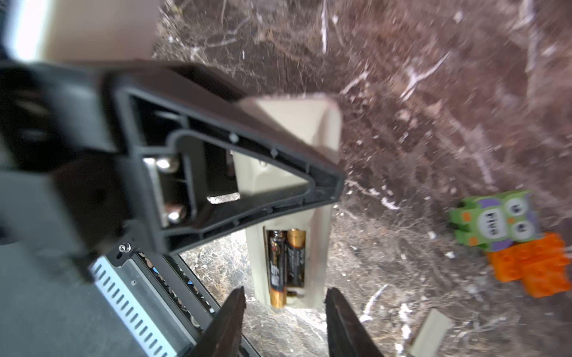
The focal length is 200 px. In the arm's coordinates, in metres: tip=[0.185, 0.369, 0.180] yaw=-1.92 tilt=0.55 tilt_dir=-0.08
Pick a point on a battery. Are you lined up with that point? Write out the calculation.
Battery: pixel (296, 236)
Going straight down, the gripper lands at: (288, 278)
Error right in the picture: about 0.006 m
Error up in the picture: about 0.025 m
Picture right, in the arm's axes = (cos(yaw), sin(yaw)) = (cos(-1.92), sin(-1.92)) = (-0.342, -0.940)
Picture up, in the arm's axes = (-sin(yaw), cos(yaw)) = (0.940, -0.342)
Move = error right * picture right + error up * picture up = 0.006 * (-0.342, -0.940) + 0.025 * (0.940, -0.342) = (0.021, -0.014) m
New position = tip + move = (0.185, 0.369) + (0.021, -0.014) = (0.206, 0.355) m
Length of the move = sqrt(0.021^2 + (-0.014)^2) = 0.025 m
Lined up (within 0.02 m)? 0.025 >= 0.02, so no
